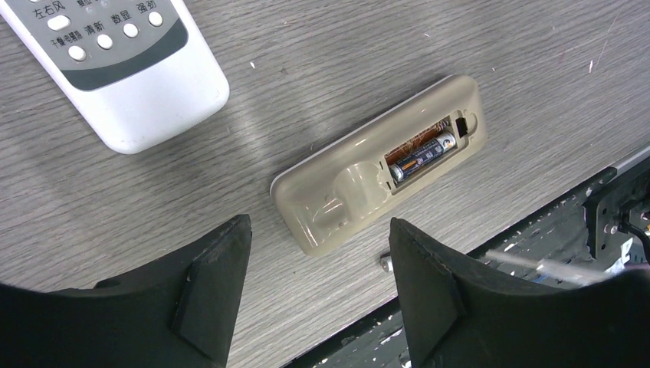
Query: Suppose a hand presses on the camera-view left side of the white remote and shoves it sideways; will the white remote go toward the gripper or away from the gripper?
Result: toward the gripper
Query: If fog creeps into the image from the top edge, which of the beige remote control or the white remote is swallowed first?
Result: the white remote
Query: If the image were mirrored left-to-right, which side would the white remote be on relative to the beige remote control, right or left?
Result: right
